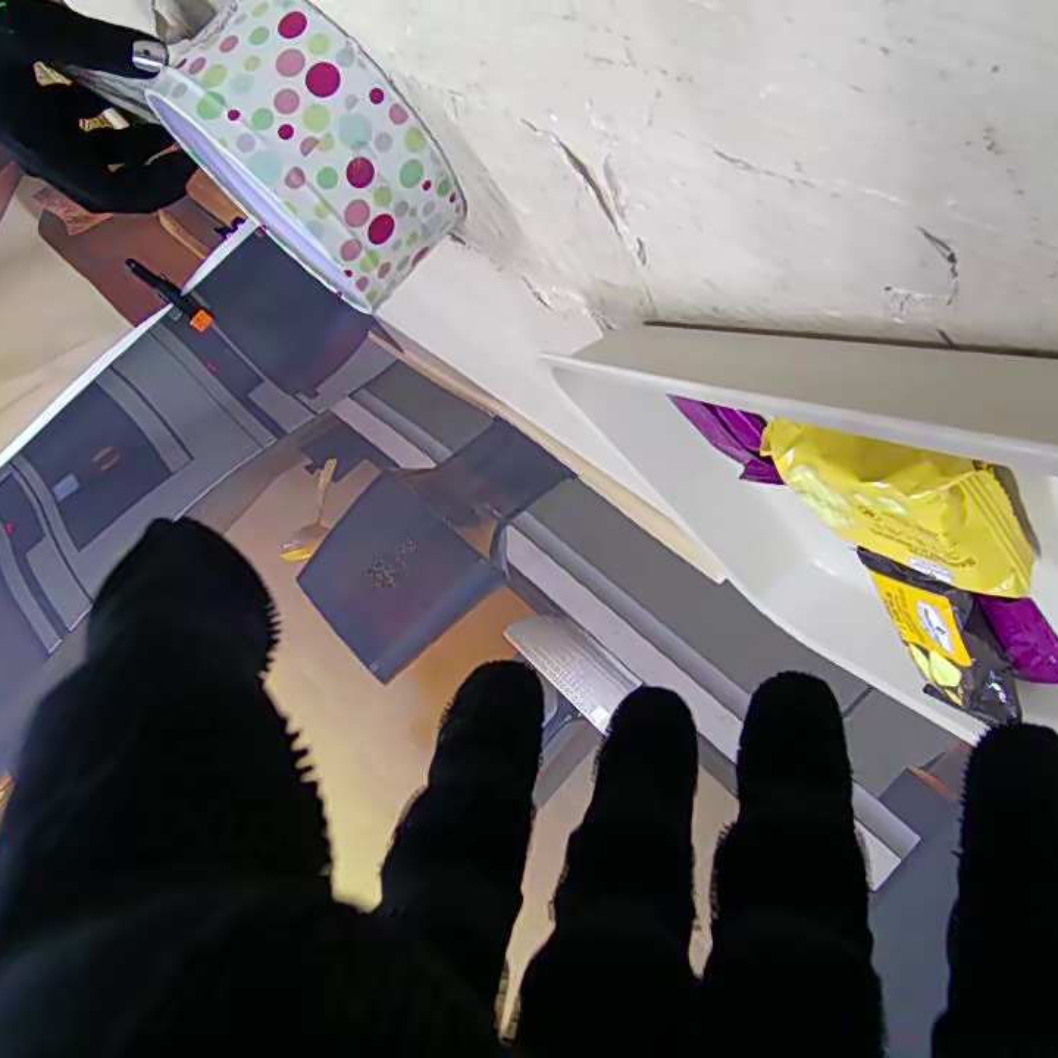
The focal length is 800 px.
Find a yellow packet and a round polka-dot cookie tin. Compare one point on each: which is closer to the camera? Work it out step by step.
Yellow packet: pixel (917, 504), depth ~ 22.1 cm
Round polka-dot cookie tin: pixel (276, 105), depth ~ 32.2 cm
Depths: 22.1 < 32.2
Answer: yellow packet
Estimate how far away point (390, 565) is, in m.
0.729
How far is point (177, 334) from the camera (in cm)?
107.0
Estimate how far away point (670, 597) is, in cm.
61.5
